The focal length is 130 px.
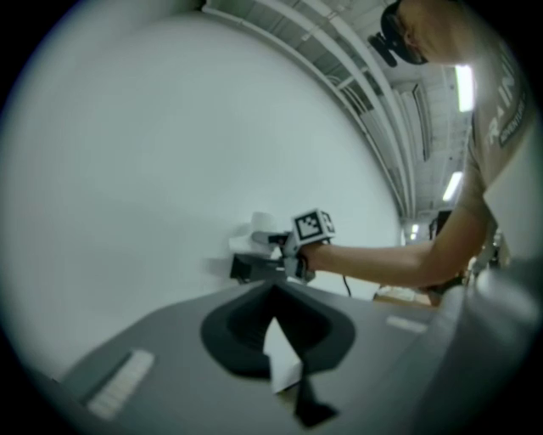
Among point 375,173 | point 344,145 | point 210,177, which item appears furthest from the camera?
point 375,173

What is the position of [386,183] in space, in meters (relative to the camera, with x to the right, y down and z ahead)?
(1.981, -0.590, 1.748)

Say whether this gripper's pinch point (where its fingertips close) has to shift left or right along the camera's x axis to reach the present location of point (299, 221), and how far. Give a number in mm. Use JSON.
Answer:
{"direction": "right", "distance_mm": 52}

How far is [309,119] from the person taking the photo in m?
0.626

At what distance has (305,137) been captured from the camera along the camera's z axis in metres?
0.589

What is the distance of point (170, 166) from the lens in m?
0.289

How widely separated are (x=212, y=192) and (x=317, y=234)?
0.309m

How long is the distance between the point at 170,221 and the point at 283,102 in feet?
2.379

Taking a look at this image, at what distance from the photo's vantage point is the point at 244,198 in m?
0.410

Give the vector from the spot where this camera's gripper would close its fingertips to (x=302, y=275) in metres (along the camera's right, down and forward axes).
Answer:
(0.063, 0.085, 0.172)

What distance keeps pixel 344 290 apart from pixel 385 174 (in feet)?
6.967

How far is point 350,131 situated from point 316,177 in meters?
0.881

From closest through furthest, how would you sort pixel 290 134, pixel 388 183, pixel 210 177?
pixel 210 177
pixel 290 134
pixel 388 183

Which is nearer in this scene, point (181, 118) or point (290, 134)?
point (181, 118)

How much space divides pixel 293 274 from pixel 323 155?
2.196 feet

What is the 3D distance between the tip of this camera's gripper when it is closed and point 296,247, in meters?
0.166

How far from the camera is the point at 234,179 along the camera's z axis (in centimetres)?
39.2

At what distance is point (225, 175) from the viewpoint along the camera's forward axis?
377mm

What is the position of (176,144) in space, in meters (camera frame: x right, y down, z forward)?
(-0.279, -0.214, 0.294)

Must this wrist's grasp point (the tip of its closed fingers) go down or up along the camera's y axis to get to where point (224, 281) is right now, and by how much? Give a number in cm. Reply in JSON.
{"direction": "down", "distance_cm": 14.8}

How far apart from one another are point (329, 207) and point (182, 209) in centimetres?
66.7

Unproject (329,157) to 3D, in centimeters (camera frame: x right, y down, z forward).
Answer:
(35.1, -36.4, 70.4)

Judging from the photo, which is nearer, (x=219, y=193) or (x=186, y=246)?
(x=186, y=246)

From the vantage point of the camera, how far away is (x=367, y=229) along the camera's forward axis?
102.9 cm

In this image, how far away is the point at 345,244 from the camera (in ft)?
2.519

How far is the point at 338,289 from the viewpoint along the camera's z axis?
2.371 feet
